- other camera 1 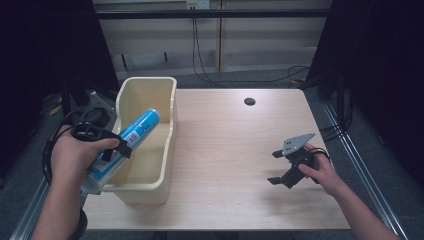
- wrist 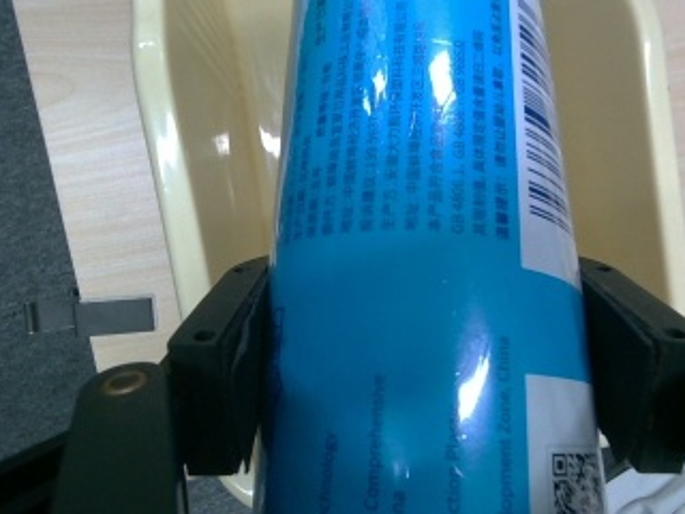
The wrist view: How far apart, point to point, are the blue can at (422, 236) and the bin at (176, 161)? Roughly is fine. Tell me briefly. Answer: The blue can at (422, 236) and the bin at (176, 161) sit about 97 mm from each other.
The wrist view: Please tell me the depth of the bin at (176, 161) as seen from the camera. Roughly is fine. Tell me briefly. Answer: The distance between the lens and the bin at (176, 161) is 140 mm.
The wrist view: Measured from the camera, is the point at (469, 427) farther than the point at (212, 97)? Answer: No
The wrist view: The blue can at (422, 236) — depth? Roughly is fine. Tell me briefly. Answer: Relative to the camera, the blue can at (422, 236) sits at a depth of 69 mm.
